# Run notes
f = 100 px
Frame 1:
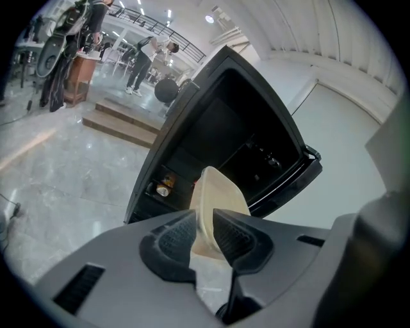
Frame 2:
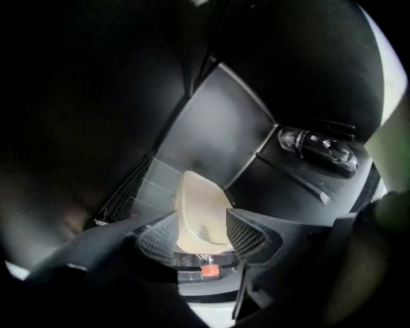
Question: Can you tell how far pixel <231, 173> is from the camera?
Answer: 14.7 inches

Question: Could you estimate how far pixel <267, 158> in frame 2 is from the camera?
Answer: 11.9 inches

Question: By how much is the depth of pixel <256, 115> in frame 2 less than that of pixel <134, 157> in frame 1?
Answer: 35.9 inches

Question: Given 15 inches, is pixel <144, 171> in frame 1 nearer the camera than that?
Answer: yes

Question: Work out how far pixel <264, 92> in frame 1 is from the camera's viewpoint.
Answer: 6.4 inches

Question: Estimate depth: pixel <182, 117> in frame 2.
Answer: 10.7 inches

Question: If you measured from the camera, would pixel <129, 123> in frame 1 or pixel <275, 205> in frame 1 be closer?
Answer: pixel <275, 205> in frame 1

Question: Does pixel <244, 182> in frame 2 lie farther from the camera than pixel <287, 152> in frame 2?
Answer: yes

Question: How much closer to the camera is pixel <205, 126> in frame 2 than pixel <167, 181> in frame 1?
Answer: 5.2 inches

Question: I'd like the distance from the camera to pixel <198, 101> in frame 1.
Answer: 7.3 inches

